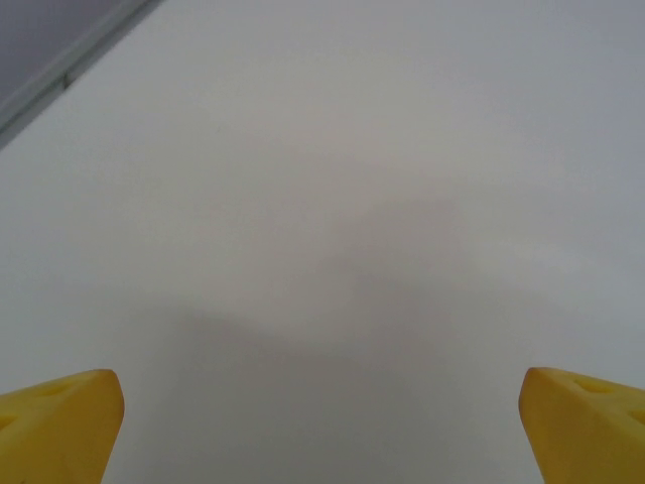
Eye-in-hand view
[request] Say the depth of the surface at [591, 319].
[reply] 17.4 cm
[request] Say the depth of the surface at [273, 383].
[reply] 15.5 cm
[request] Say the depth of the surface at [467, 238].
[reply] 19.8 cm
[request] Say the depth of the surface at [279, 377].
[reply] 15.6 cm
[request] Say the depth of the surface at [301, 84].
[reply] 26.8 cm
[request] Say the depth of the surface at [488, 327].
[reply] 17.1 cm
